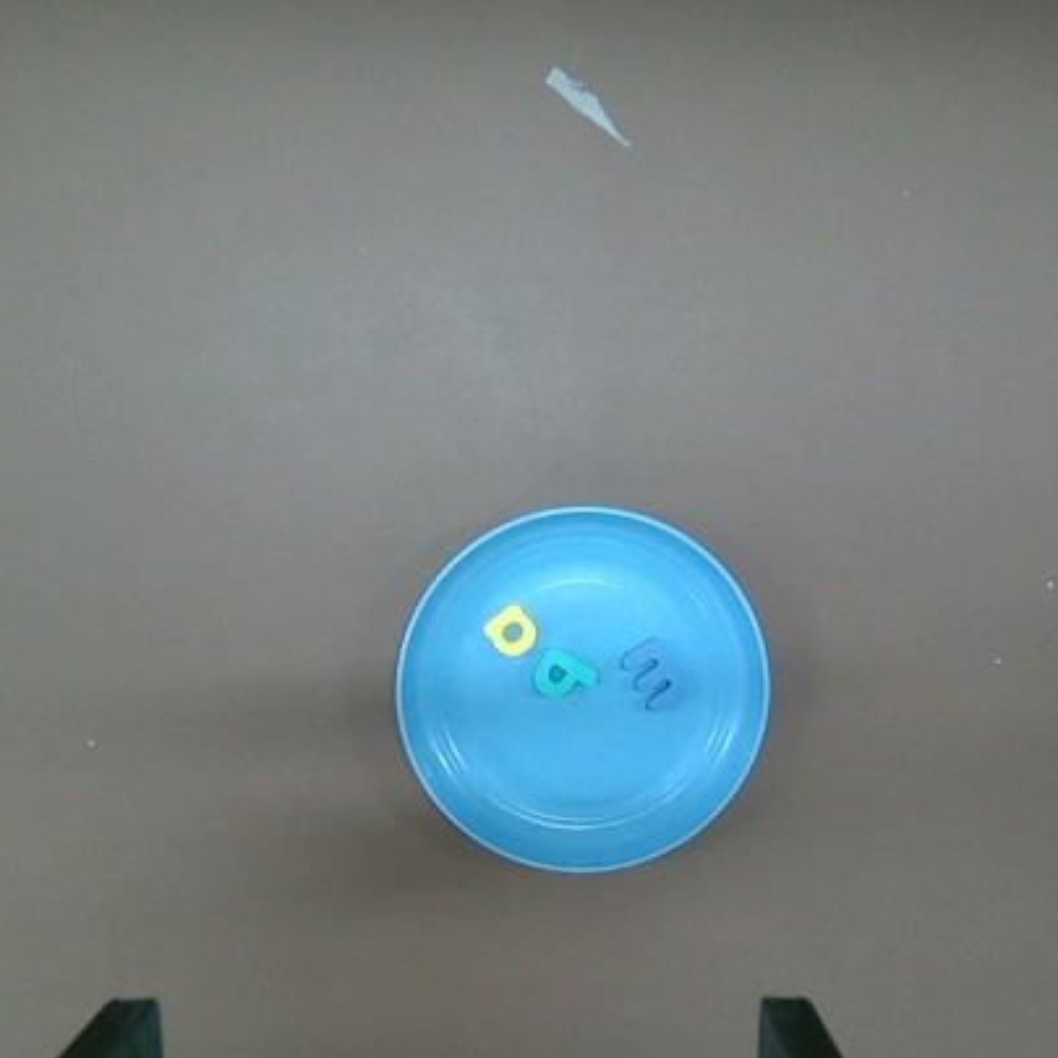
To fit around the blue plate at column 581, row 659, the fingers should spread 19.7cm.
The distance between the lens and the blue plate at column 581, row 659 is 55.3cm.
